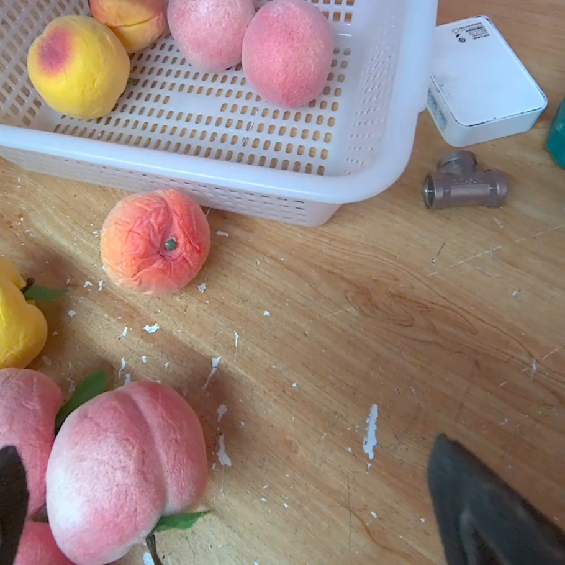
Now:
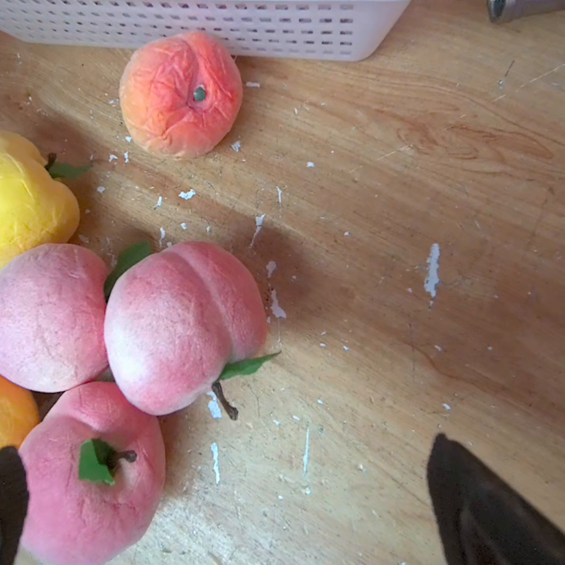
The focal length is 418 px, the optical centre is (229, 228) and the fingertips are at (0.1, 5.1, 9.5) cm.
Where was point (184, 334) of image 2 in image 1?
[123, 482]
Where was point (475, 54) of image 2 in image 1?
[412, 233]
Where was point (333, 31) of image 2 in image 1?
[290, 211]
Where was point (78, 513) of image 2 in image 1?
out of view
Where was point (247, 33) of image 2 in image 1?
[218, 197]
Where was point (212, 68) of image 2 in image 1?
[184, 224]
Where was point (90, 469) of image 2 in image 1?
out of view
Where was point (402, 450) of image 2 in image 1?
out of view
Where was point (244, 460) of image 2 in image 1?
out of view
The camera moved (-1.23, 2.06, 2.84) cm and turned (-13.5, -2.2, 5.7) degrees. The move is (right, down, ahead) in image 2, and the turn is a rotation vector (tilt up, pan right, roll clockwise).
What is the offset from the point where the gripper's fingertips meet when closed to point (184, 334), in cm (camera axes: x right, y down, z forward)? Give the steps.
Match in image 1: (123, 482)
Lens distortion: small, but non-square pixels can throw off triangulation
Depth by eye ≈ 18.0 cm
Right of the camera ≈ -1.9 cm
Down from the camera ≈ 4.3 cm
From the fingertips = (right, down, depth) - fingertips = (-1.9, 4.3, 18.0) - (0.1, 5.1, 9.5) = (-2.0, -0.8, 8.5) cm
Between the fingers? no
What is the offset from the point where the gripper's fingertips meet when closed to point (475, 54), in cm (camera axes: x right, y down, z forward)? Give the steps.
Match in image 1: (412, 233)
Lens distortion: small, but non-square pixels can throw off triangulation
Depth by eye ≈ 25.7 cm
Right of the camera ≈ 15.2 cm
Down from the camera ≈ -10.0 cm
From the fingertips = (right, down, depth) - fingertips = (15.2, -10.0, 25.7) - (0.1, 5.1, 9.5) = (15.1, -15.1, 16.2) cm
Between the fingers? no
